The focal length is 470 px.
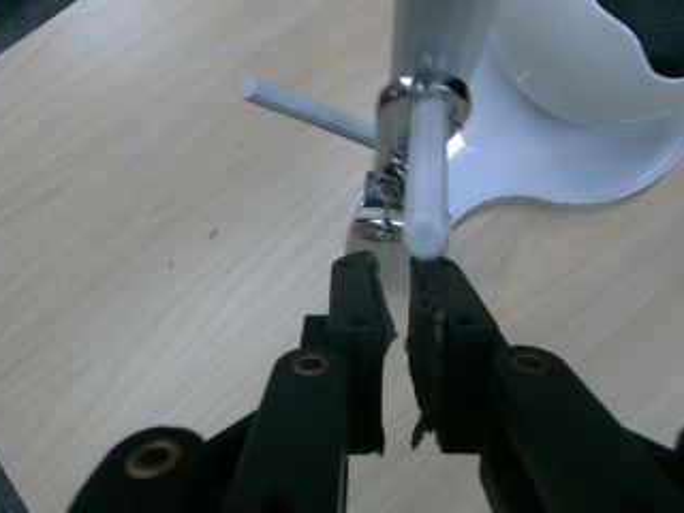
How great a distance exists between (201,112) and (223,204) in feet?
0.229

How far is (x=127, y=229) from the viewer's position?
0.315m

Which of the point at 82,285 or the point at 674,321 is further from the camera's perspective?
the point at 82,285

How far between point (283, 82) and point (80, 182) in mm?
157

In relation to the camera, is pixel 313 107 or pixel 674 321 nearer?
pixel 313 107

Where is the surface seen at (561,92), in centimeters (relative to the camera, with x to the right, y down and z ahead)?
(12.0, -9.0, 25.0)

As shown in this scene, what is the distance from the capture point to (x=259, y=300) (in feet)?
0.985

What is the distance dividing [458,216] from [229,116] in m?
0.171

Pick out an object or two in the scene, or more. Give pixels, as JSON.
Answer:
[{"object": "ring", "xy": [426, 90]}, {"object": "thin cross peg", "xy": [430, 161]}]

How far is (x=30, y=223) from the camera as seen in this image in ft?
1.054

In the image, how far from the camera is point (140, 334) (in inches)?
11.90

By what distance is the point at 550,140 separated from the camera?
29.1cm

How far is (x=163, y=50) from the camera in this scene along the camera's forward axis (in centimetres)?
33.8

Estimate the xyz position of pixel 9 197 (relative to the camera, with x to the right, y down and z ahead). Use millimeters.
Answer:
(-230, -41, 326)

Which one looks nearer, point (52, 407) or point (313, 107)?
point (313, 107)

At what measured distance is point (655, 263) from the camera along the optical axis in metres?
0.284

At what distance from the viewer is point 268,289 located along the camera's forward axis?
0.301 m

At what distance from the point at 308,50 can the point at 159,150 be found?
4.98 inches
